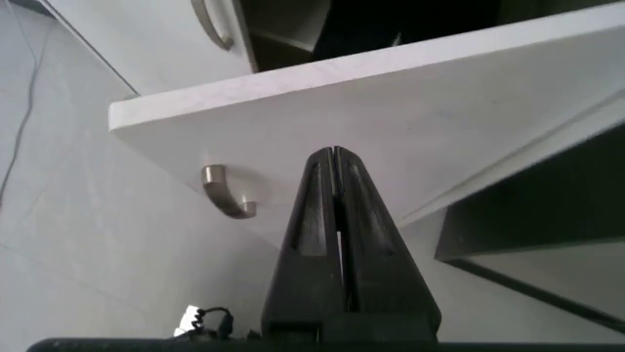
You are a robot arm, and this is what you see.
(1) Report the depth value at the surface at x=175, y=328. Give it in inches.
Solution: The camera is 33.1 inches from the surface at x=175, y=328.
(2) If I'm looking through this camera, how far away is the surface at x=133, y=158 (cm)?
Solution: The camera is 95.8 centimeters from the surface at x=133, y=158.
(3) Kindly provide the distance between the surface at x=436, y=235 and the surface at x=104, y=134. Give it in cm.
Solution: About 105.8 centimeters, straight-line.
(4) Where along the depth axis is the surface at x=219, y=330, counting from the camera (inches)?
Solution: Estimated at 32.8 inches.
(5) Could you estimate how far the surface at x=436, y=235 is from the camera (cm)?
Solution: 94.0 centimeters from the camera.
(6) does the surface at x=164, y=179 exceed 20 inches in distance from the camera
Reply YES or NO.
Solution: YES
